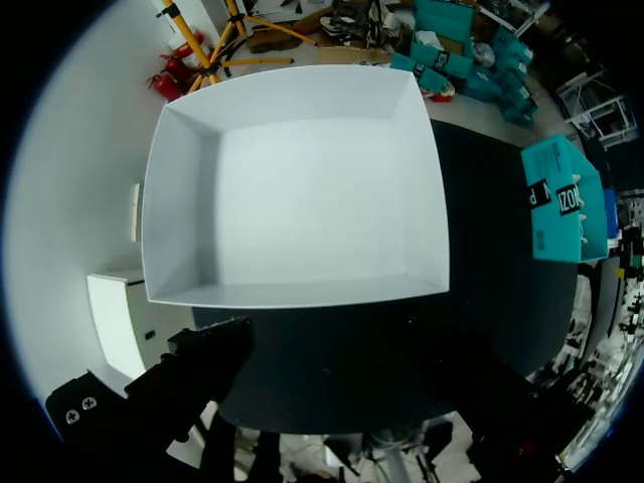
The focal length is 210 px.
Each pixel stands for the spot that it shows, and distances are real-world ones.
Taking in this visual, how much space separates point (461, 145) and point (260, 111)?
399 millimetres

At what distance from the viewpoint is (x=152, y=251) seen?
0.733ft

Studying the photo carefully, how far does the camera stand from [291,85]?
237 mm

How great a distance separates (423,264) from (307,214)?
0.194 m

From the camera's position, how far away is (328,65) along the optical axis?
0.203 m

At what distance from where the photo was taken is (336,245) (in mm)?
344

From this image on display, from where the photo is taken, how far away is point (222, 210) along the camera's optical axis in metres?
0.342

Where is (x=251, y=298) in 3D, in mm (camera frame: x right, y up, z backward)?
(-94, -63, -245)

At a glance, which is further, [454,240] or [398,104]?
[454,240]

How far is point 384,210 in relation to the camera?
0.344 meters

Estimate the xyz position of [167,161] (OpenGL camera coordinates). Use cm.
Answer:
(-25.0, 13.4, -24.2)

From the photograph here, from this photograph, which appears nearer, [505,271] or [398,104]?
[398,104]

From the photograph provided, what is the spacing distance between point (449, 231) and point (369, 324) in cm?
22.1

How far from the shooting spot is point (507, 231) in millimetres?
347

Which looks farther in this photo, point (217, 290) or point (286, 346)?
point (286, 346)

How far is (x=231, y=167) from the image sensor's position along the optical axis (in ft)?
1.116

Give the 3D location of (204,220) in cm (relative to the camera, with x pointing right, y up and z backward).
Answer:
(-22.6, 4.9, -34.2)

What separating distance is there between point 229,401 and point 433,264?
0.493 m

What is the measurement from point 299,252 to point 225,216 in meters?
0.147

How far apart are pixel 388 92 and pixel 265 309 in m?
0.412

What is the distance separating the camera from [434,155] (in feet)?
0.679
